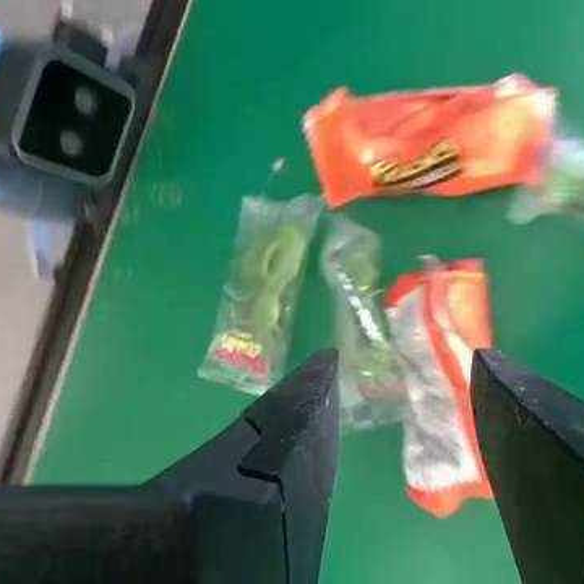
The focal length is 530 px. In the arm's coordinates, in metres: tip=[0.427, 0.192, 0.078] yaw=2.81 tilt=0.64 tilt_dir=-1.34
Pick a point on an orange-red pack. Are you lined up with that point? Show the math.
Orange-red pack: pixel (440, 390)
Spot straight below the gripper: (480, 379)
Offset right in the image ≈ -0.009 m
Offset up in the image ≈ -0.003 m
Image right, in the arm's axes = (cos(yaw), sin(yaw)) = (cos(2.81), sin(2.81)) = (-0.946, 0.326)
Image up, in the arm's axes = (-sin(yaw), cos(yaw)) = (-0.326, -0.946)
Move = offset right · image right + offset up · image up = -0.009 · (-0.946, 0.326) + (-0.003) · (-0.326, -0.946) = (0.009, 0.000) m
Target = tip + move = (0.427, 0.192) + (0.009, 0.000) = (0.436, 0.192) m
Length of the move = √(0.009² + 0.000²) = 0.009 m
Lined up (within 0.02 m)? 0.009 < 0.02, so yes
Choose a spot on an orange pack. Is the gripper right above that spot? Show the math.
Orange pack: pixel (430, 145)
Spot straight below the gripper: (480, 379)
Offset right in the image ≈ -0.009 m
Offset up in the image ≈ 0.076 m
Image right, in the arm's axes = (cos(yaw), sin(yaw)) = (cos(2.81), sin(2.81)) = (-0.946, 0.326)
Image up, in the arm's axes = (-sin(yaw), cos(yaw)) = (-0.326, -0.946)
Move = offset right · image right + offset up · image up = -0.009 · (-0.946, 0.326) + 0.076 · (-0.326, -0.946) = (-0.016, -0.075) m
Target = tip + move = (0.427, 0.192) + (-0.016, -0.075) = (0.411, 0.117) m
Length of the move = √((-0.016)² + (-0.075)²) = 0.077 m
Lined up (within 0.02 m)? 0.077 ≥ 0.02, so no
